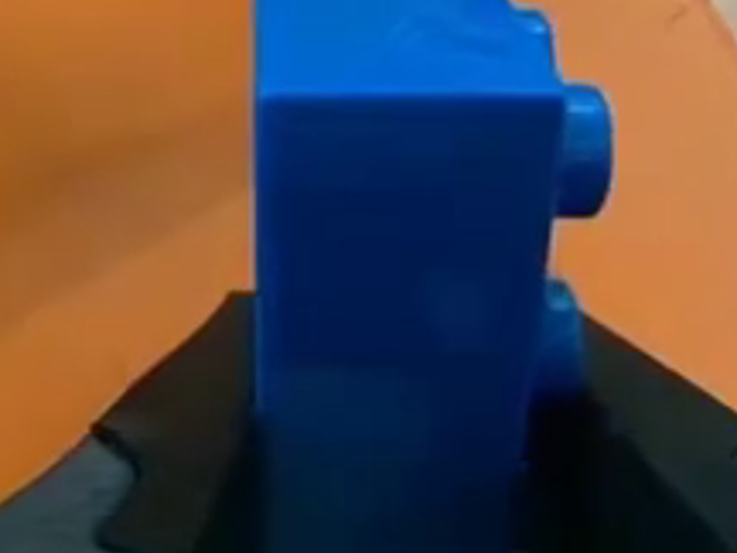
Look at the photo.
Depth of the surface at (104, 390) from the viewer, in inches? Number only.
6.9
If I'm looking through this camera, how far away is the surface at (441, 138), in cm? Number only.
7.3
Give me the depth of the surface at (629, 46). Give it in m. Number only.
0.152
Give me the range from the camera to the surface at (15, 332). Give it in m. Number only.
0.174
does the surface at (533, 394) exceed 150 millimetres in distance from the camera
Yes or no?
no
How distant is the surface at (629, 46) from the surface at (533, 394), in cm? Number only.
7.9
